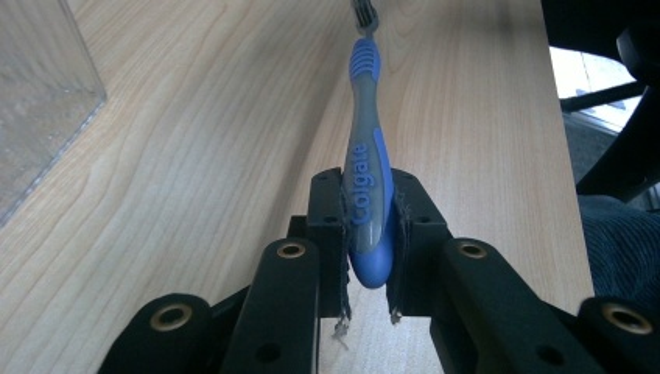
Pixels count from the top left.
- Range to the surface at column 69, row 273? No need to be exact. Answer in a sentence.
- The z-distance from the camera to the surface at column 69, row 273 is 135 millimetres.
- Tell which is farther away: the surface at column 318, row 22 or the surface at column 628, row 165. Answer in a sentence.
- When the surface at column 318, row 22 and the surface at column 628, row 165 are compared by camera distance, the farther is the surface at column 628, row 165.
- Estimate the true distance between the surface at column 554, row 232 and the surface at column 628, row 165. No need to be exact. Answer in a sentence.
- A straight line from the surface at column 554, row 232 to the surface at column 628, row 165 would be 267 millimetres long.
